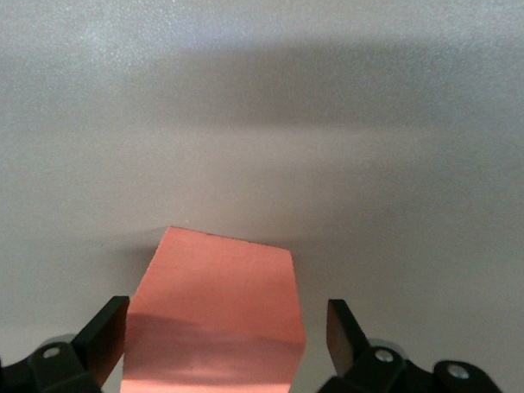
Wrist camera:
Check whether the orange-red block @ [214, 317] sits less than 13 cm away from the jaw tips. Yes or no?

Yes

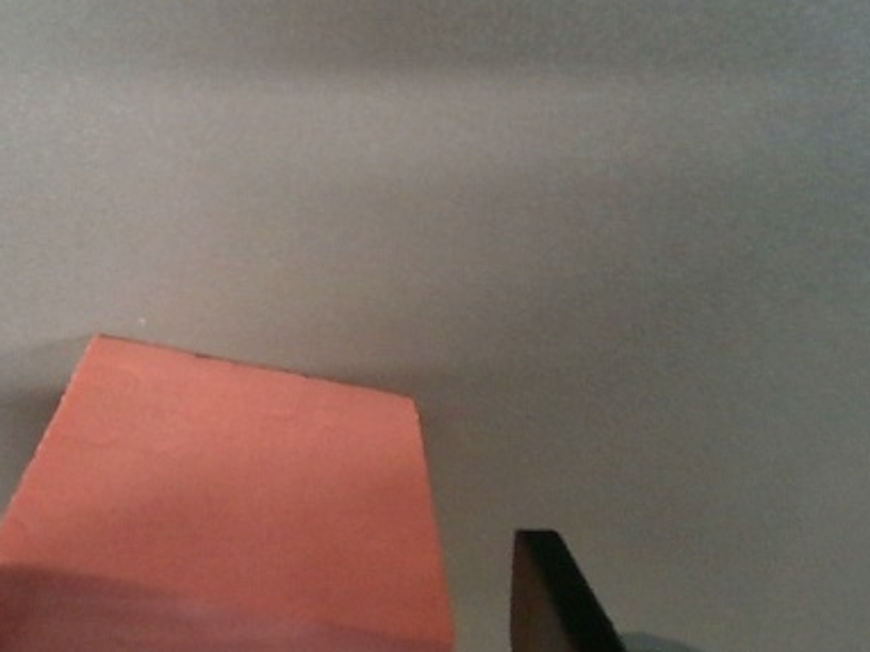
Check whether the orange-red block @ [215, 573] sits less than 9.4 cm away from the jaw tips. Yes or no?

Yes

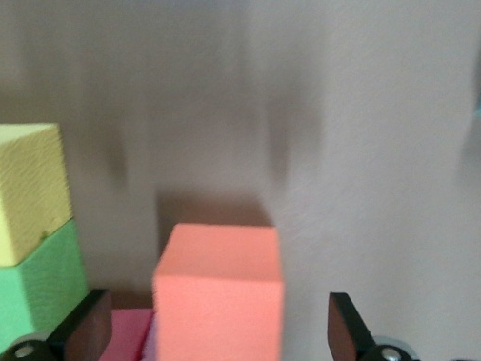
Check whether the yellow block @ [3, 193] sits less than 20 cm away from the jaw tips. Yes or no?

Yes

